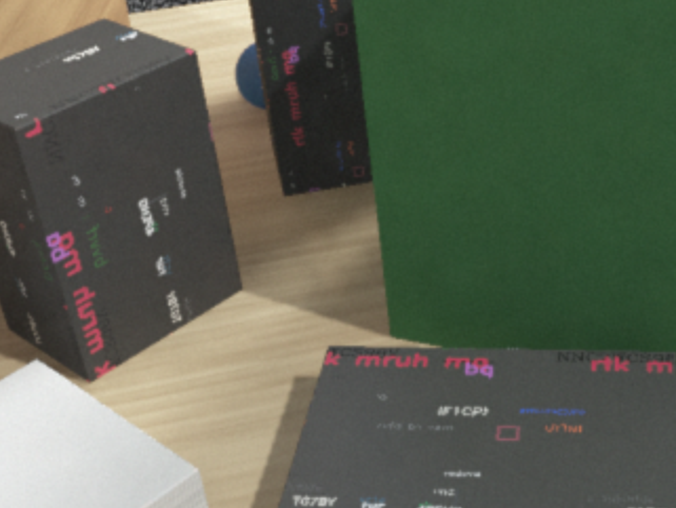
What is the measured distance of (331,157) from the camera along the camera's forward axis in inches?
24.94

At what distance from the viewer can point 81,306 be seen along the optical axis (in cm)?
50.6

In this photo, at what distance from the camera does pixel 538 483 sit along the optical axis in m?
0.41

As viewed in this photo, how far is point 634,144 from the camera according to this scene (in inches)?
16.58

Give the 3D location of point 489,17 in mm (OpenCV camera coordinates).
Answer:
(54, -85, 420)

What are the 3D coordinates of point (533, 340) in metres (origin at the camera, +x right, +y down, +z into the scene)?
(0.083, 0.036, 0.491)

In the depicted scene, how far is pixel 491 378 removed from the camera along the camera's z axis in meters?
0.46

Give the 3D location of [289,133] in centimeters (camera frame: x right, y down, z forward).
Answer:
(-2.5, -6.3, 62.3)

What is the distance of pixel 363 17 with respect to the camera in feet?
1.45

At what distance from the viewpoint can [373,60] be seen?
17.76 inches

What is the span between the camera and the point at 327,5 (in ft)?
1.93

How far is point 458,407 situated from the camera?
0.45 meters
